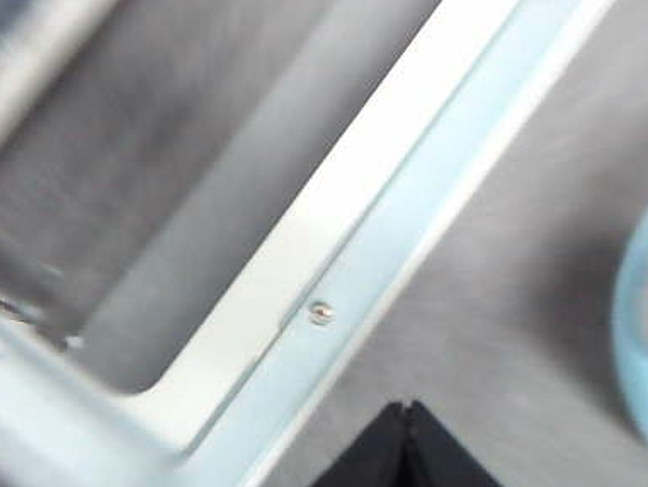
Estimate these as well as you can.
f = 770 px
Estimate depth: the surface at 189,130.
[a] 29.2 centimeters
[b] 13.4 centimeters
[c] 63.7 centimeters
[a]
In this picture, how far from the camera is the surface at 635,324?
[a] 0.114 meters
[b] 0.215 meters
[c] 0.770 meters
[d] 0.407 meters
[b]
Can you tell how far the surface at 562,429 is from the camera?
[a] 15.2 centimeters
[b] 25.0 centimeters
[b]
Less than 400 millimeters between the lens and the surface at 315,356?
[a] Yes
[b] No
[a]
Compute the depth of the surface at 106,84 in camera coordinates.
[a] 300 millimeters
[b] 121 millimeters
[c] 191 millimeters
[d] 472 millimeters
[a]
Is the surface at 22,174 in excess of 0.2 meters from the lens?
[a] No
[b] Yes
[b]
